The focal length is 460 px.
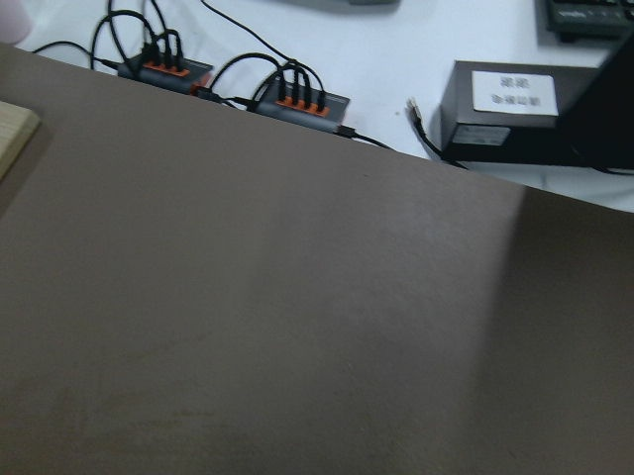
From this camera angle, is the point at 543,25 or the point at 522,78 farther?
the point at 543,25

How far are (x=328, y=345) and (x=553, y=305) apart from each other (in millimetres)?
170

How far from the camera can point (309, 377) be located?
12.77 inches

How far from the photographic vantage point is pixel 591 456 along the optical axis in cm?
30.0

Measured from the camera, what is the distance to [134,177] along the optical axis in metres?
0.392

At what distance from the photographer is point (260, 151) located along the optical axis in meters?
0.399

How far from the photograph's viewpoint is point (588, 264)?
1.151 feet

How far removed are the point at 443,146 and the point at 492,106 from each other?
7.0 centimetres

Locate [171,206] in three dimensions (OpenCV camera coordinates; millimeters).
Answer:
(-122, -25, 381)

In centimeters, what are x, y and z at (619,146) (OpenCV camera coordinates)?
(30.3, -9.0, 45.9)

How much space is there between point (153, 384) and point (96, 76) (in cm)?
29.4

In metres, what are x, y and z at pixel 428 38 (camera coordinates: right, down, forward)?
(0.139, -0.250, 0.578)

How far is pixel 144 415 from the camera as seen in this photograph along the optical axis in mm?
318

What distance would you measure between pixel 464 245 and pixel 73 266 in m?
0.308

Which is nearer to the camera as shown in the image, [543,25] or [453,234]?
[453,234]

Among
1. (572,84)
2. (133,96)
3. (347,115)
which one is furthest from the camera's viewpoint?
(347,115)

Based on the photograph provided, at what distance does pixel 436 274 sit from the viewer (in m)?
0.351

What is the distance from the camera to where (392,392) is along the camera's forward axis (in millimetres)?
319

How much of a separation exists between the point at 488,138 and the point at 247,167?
0.813ft

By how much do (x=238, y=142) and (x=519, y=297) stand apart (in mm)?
262

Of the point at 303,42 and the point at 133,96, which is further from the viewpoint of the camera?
the point at 303,42

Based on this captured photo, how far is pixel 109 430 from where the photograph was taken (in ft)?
1.032

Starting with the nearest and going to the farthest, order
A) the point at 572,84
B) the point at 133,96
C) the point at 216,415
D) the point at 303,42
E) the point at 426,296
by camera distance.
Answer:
the point at 216,415 < the point at 426,296 < the point at 133,96 < the point at 572,84 < the point at 303,42
